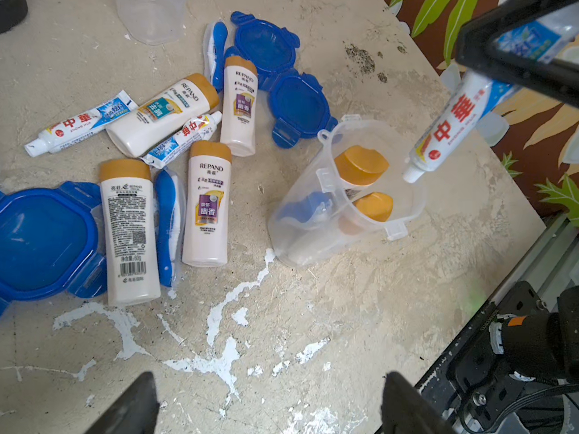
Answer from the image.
The gripper should point straight at the toothpaste tube. How far must it move in each in-plane direction? (Unit: centimeters) Just the number. Count right and down as positive. Answer: (9.6, -5.8)
I need the approach-axis distance from the fingertips to the toothpaste tube. (Unit: centimeters) Just the number. Answer: 10.0
